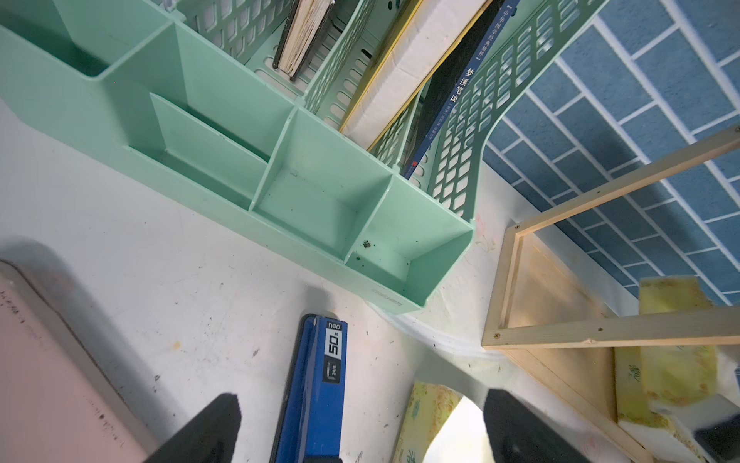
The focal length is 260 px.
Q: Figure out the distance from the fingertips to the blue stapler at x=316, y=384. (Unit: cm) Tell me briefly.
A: 8.8 cm, roughly.
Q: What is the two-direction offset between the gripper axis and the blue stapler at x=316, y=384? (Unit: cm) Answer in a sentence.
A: Go 3.0 cm to the left and 6.4 cm down.
